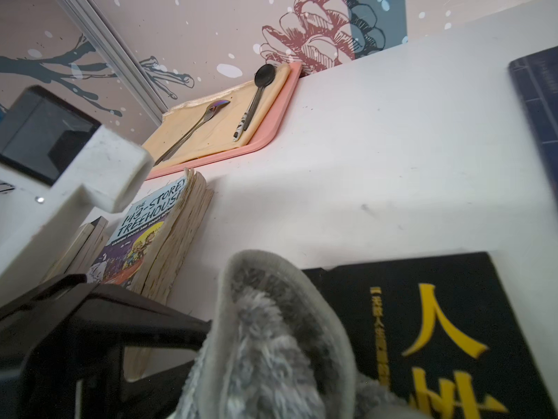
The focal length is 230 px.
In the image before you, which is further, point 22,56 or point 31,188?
point 22,56

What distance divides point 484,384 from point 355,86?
1.014ft

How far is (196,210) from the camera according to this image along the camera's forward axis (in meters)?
0.253

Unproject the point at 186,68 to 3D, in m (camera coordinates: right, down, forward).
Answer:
(-0.206, -0.294, 0.528)

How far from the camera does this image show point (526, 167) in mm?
139

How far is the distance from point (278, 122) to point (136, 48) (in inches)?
17.56

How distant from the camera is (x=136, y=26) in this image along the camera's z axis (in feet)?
1.616

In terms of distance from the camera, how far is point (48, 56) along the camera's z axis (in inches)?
19.20

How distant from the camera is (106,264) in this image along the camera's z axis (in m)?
0.235

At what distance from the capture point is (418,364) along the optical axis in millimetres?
98

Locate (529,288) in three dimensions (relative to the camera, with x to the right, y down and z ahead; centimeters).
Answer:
(11.3, 3.3, 10.3)

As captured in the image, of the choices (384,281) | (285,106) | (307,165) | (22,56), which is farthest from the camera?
(22,56)

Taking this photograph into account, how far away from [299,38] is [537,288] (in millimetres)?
439

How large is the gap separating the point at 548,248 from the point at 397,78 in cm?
23.1

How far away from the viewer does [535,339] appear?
9.3 centimetres

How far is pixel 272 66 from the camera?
441 millimetres

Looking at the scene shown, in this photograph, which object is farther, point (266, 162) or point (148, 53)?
point (148, 53)
